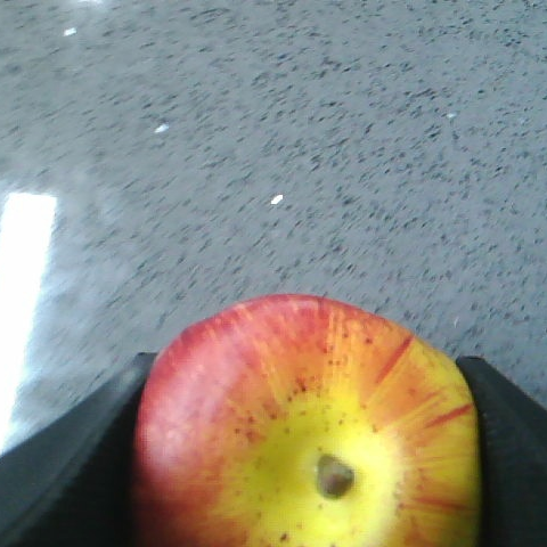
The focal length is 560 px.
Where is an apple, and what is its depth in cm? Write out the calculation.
Location: (303, 424)
Edges: (138, 420), (476, 420)
Size in pixels = 476 - 138 = 338 px
Physical size: about 5.9 cm
Depth = focal length * physical size / size in pixels = 560 * 5.9 / 338 = 9.8 cm
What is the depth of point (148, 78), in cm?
26.7
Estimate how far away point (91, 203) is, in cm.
25.1
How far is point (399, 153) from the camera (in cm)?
25.5
